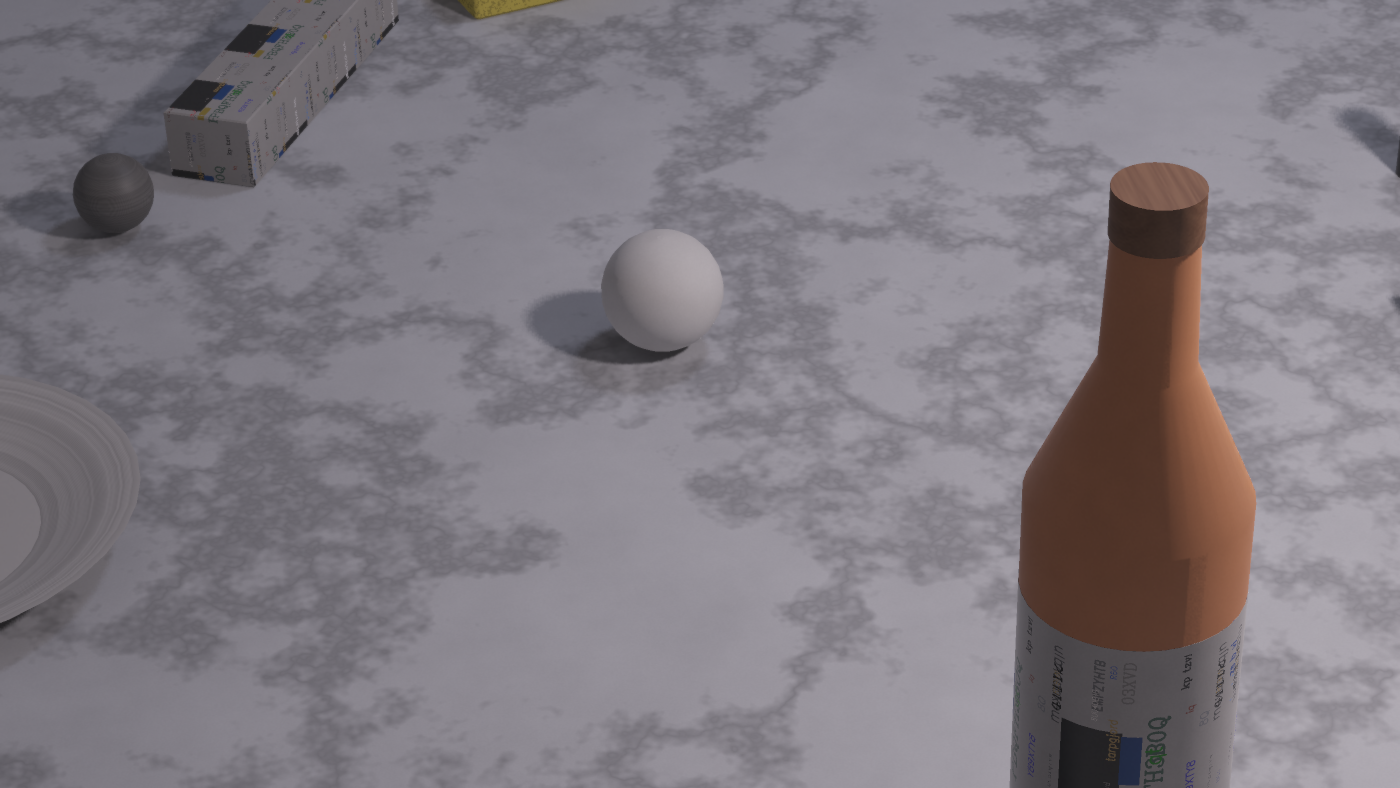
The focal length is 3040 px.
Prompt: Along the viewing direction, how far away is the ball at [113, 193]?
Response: From the lens, the ball at [113, 193] is about 4.9 feet away.

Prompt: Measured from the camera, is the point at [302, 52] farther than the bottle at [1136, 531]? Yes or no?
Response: Yes.

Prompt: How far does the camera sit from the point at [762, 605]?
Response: The distance between the camera and the point at [762, 605] comes out to 4.1 feet.

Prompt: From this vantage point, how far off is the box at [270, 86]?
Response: The depth of the box at [270, 86] is 5.1 feet.

